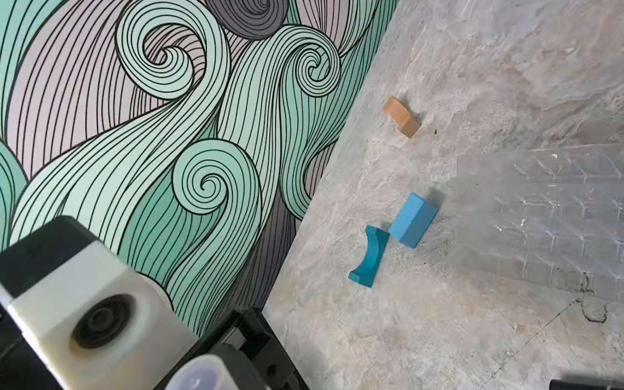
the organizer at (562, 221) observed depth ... 302 mm.
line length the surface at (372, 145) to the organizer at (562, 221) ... 292 mm.
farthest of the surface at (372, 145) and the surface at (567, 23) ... The surface at (372, 145).
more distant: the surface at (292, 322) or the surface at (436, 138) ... The surface at (292, 322).
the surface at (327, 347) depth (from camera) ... 502 mm.
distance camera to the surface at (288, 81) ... 678 mm.
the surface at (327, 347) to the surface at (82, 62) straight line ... 516 mm.
